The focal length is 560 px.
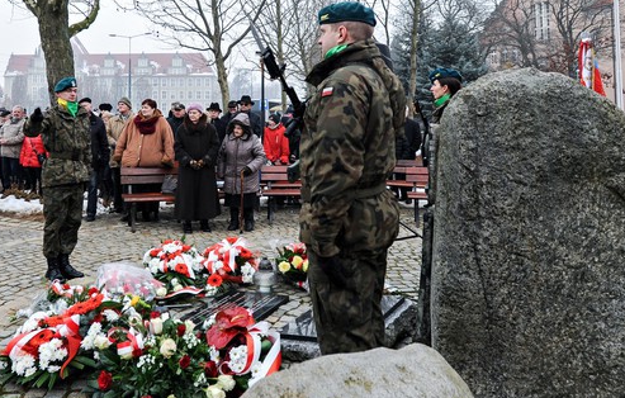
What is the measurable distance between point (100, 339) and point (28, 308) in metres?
1.57

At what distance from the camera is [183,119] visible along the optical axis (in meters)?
9.42

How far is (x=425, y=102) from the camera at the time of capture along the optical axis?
2420cm

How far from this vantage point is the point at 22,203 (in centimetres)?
1113

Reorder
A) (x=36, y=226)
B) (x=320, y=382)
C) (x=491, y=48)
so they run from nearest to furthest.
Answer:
(x=320, y=382)
(x=36, y=226)
(x=491, y=48)

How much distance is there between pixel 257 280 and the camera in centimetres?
553

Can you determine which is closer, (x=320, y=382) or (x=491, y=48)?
(x=320, y=382)

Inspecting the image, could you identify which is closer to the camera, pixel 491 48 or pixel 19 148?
pixel 19 148

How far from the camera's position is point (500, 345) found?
2940mm

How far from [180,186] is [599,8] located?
134 feet

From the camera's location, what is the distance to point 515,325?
9.51 ft

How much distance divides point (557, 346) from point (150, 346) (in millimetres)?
2229

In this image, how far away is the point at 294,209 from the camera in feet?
40.3

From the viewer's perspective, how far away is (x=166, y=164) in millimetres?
9519

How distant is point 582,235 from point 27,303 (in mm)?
4603

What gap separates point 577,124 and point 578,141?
8cm

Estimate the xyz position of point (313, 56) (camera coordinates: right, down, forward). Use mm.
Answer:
(3, -7672, 30125)

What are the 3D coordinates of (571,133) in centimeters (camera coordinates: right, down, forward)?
(121, -31, 281)

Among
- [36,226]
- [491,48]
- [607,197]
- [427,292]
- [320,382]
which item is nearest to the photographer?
[320,382]

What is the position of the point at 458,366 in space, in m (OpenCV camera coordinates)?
(0.73, 0.86, 3.00)

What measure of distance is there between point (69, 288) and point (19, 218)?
7059 millimetres

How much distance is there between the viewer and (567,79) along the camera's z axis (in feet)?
9.35
